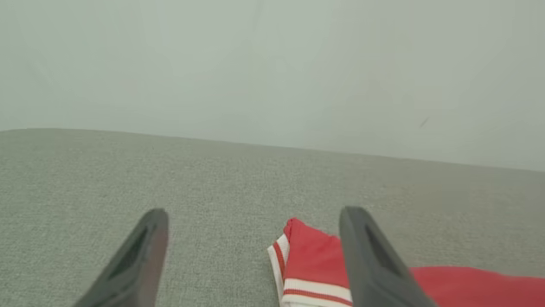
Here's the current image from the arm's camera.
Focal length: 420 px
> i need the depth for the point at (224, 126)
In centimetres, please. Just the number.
63.4
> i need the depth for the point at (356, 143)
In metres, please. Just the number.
0.657
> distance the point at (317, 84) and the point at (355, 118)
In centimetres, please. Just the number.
8.0
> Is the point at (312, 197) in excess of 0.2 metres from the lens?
Yep.
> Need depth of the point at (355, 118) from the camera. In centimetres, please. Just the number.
64.3
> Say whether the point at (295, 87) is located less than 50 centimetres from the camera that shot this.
Nope.
